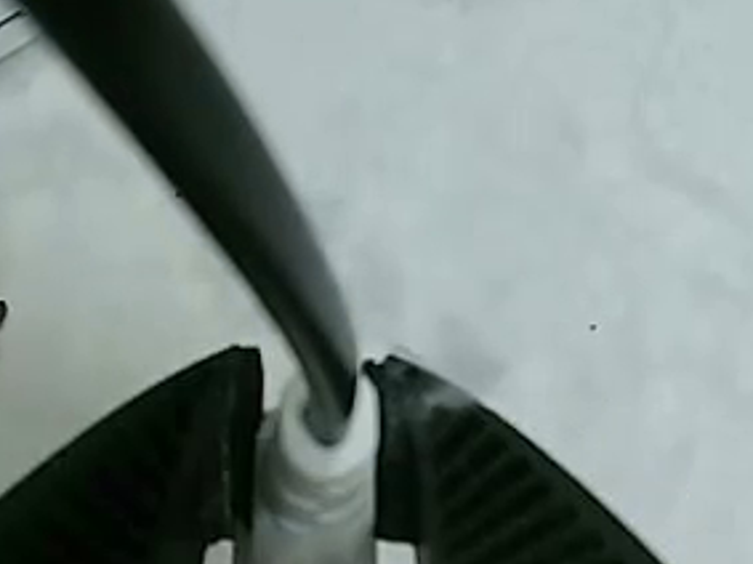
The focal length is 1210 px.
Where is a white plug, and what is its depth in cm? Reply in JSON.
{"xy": [299, 530], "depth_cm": 12.5}
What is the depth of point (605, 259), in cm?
20.9
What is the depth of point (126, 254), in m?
0.23
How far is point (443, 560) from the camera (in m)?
0.10
